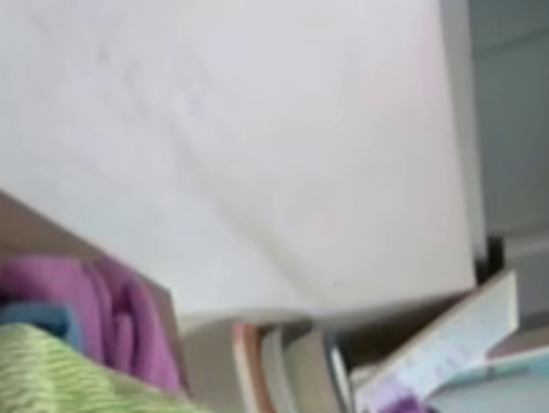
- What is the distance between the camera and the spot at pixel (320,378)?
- 1.46 metres
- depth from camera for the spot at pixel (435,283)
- 1.55 metres
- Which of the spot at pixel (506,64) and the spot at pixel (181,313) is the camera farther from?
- the spot at pixel (181,313)
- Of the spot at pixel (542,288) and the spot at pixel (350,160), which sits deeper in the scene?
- the spot at pixel (542,288)
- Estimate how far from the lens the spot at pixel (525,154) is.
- 1.18 metres
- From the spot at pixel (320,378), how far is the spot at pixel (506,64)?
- 0.67 metres
